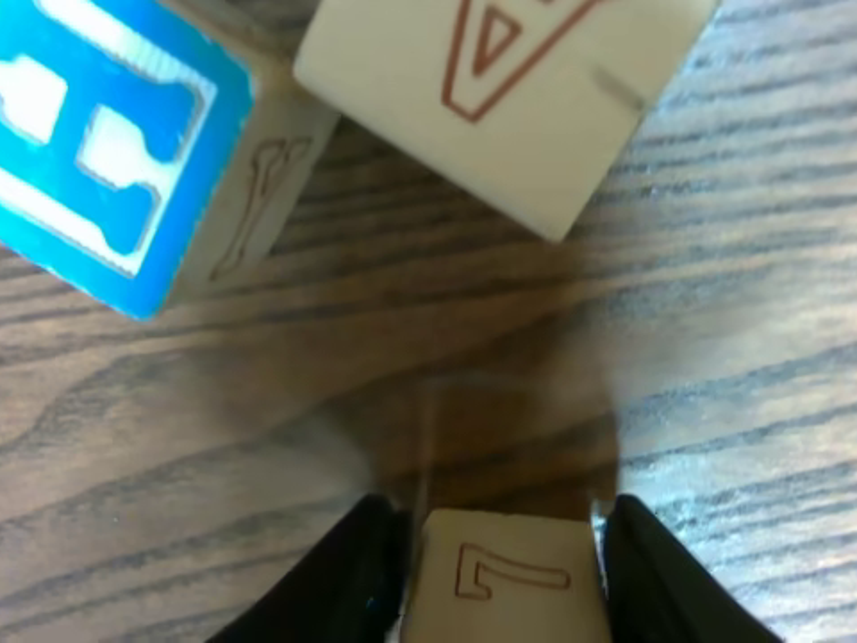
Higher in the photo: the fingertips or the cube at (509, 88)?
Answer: The cube at (509, 88).
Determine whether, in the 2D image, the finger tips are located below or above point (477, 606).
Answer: Above.
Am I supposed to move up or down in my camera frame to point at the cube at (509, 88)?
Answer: Up.
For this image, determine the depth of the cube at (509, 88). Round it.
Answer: 5 cm.
